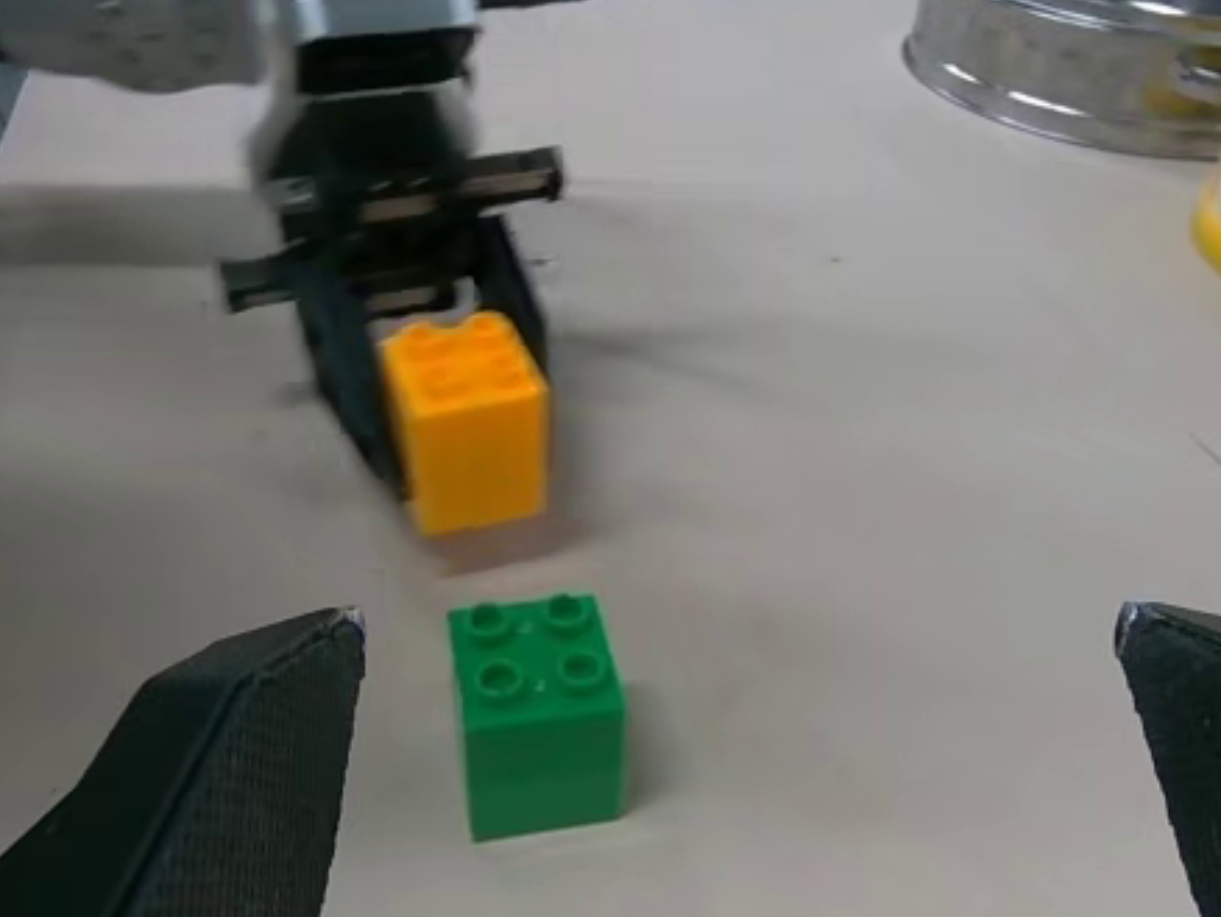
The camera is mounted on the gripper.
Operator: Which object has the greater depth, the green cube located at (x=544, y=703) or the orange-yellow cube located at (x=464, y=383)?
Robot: orange-yellow cube
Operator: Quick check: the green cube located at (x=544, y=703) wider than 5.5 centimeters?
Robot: no
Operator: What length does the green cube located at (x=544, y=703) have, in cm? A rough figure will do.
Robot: 4
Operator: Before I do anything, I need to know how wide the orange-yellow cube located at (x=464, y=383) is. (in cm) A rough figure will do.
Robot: 4
